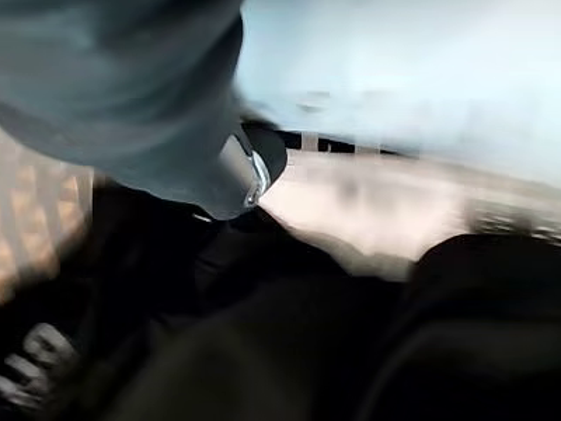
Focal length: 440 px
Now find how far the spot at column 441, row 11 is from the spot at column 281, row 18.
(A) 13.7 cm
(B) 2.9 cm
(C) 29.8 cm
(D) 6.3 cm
B
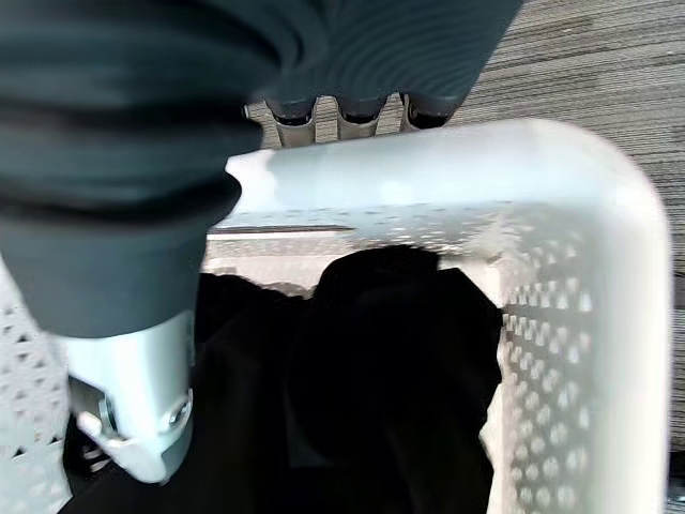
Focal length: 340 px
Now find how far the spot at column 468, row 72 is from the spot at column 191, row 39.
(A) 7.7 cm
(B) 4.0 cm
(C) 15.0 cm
A
